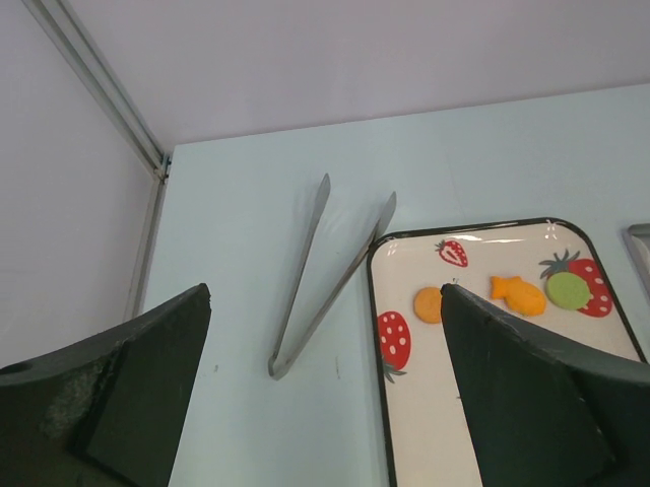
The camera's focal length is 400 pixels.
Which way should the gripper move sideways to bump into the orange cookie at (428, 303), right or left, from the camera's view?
Right
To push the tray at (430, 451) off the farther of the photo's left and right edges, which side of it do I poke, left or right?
Right
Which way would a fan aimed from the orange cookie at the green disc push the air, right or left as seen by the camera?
Right
